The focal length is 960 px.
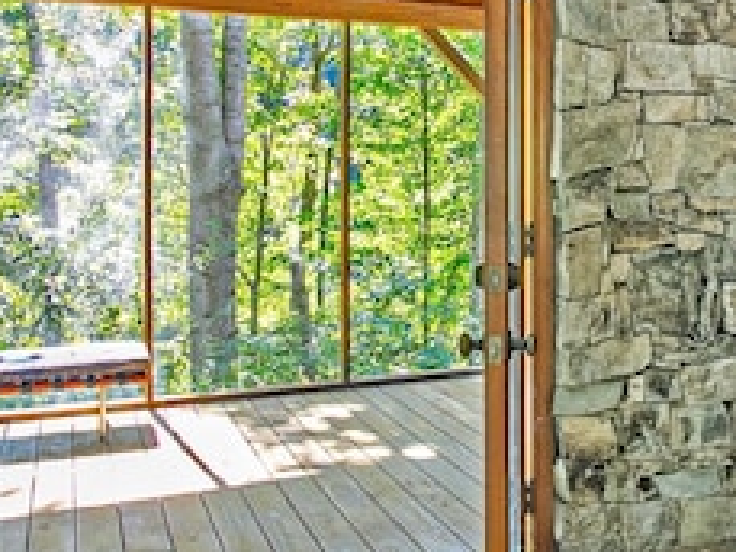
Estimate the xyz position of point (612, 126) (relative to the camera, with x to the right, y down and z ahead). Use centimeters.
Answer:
(79, -48, 295)

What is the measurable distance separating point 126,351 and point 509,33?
13.1 feet

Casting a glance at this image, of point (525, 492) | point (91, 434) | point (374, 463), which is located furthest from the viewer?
point (91, 434)

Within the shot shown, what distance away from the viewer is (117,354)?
18.7 ft

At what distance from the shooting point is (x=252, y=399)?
21.0 ft

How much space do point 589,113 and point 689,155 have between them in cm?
40

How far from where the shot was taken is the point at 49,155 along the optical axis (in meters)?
6.86

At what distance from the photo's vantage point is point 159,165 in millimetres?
7154

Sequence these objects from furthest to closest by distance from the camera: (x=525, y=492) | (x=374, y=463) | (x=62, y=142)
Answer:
1. (x=62, y=142)
2. (x=374, y=463)
3. (x=525, y=492)

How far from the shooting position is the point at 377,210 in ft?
24.8

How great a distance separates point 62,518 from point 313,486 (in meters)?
0.98

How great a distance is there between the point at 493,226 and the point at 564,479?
4.24ft

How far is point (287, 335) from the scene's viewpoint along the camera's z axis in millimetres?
7277

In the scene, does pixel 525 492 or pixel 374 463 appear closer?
pixel 525 492

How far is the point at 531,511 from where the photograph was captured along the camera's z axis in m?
3.05

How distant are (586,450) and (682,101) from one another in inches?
46.8

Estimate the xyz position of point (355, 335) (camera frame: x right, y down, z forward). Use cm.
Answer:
(-4, 41, 710)

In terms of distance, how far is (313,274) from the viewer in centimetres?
723

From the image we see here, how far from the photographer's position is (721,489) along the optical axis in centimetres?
316

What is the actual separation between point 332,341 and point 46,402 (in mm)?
1772

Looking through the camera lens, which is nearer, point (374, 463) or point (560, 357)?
point (560, 357)

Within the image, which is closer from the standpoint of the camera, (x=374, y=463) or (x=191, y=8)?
(x=374, y=463)

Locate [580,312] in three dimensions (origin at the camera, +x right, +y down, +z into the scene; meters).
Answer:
(0.68, 0.12, 2.99)
